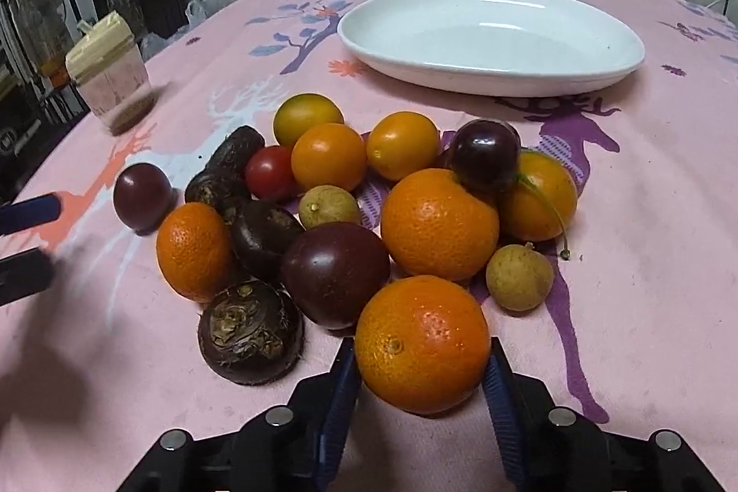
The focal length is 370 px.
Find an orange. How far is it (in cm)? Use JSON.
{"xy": [421, 339], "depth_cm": 10.1}
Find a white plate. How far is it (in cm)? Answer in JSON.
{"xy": [467, 39], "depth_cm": 28.4}
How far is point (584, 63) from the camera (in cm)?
25.2
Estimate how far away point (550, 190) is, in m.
0.133
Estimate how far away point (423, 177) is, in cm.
13.2
